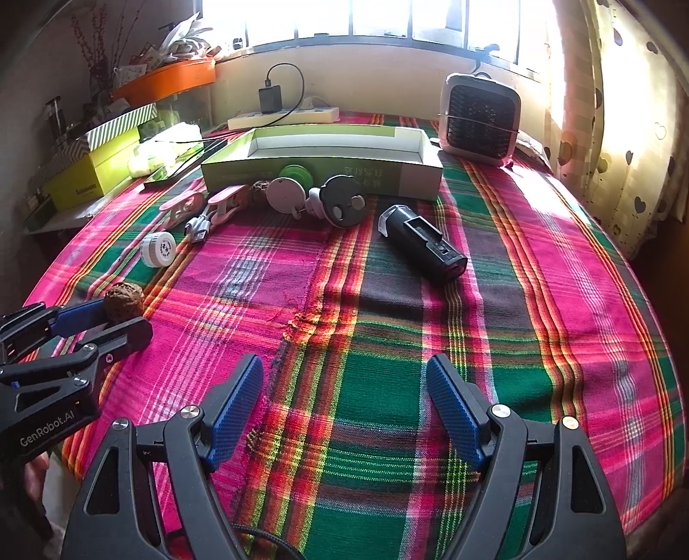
Of the surface at (x=173, y=323) and the surface at (x=308, y=136), which is a longer way from the camera? Reply in plain English.
=> I think the surface at (x=308, y=136).
Of the surface at (x=145, y=303) and the surface at (x=223, y=133), which is a longer way from the camera? Reply in plain English.
=> I think the surface at (x=223, y=133).
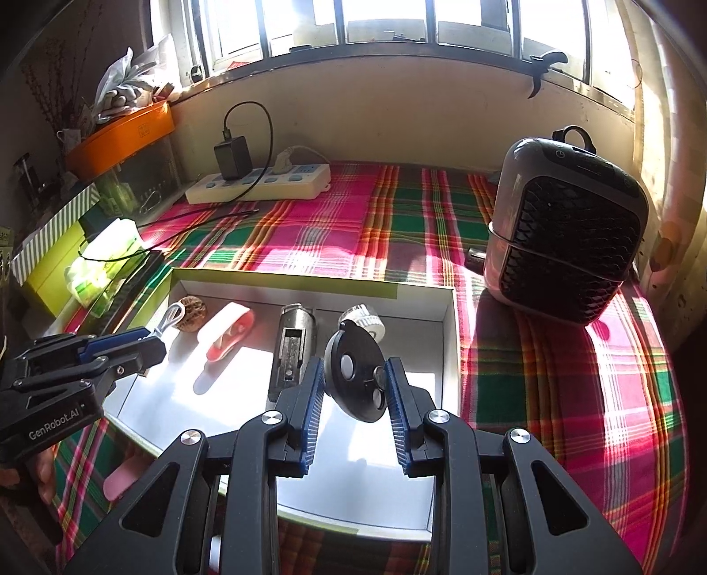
Of the surface at (x=338, y=264) and the surface at (x=380, y=294), which is a longer way from the camera? Reply in plain English.
=> I think the surface at (x=338, y=264).
Of the surface at (x=159, y=259) and the surface at (x=557, y=409), which is a longer way from the camera? Reply in plain English.
=> I think the surface at (x=159, y=259).
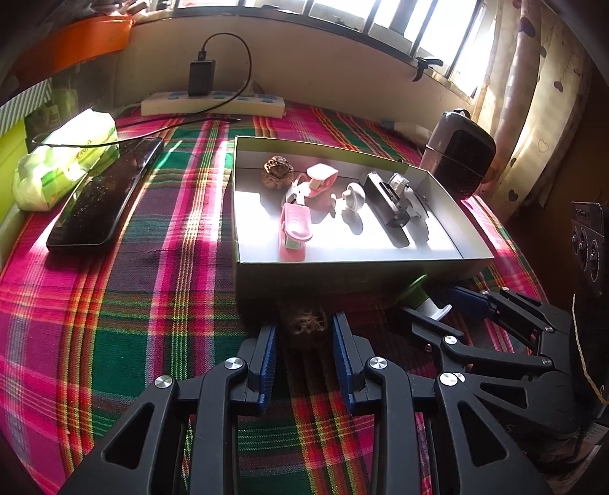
Of the surface at (x=129, y=115) and the surface at (x=338, y=290), which is a longer way from the camera? Reply in plain English.
=> I think the surface at (x=129, y=115).
Of the surface at (x=120, y=273) and the surface at (x=426, y=96), which is a longer way from the camera? Reply in plain English.
=> I think the surface at (x=426, y=96).
